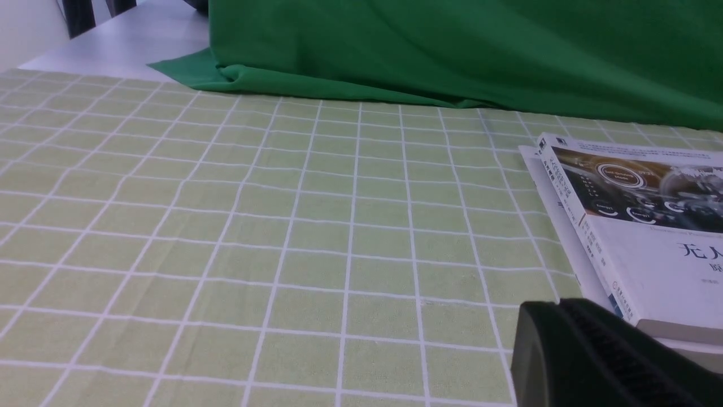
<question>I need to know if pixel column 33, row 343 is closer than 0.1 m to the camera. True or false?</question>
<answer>false</answer>
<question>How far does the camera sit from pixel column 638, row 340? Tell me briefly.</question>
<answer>From the lens, pixel column 638, row 340 is about 9.7 cm away.</answer>
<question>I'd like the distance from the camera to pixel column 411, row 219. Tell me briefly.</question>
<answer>Seen from the camera, pixel column 411, row 219 lies at a depth of 42.2 cm.</answer>
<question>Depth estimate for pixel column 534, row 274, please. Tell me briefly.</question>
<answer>Seen from the camera, pixel column 534, row 274 lies at a depth of 37.2 cm.</answer>
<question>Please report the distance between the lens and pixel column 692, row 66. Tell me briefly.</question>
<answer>Pixel column 692, row 66 lies at roughly 60.8 cm from the camera.</answer>
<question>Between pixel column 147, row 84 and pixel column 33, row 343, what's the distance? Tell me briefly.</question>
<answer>Straight-line distance, pixel column 147, row 84 to pixel column 33, row 343: 41.2 cm.</answer>
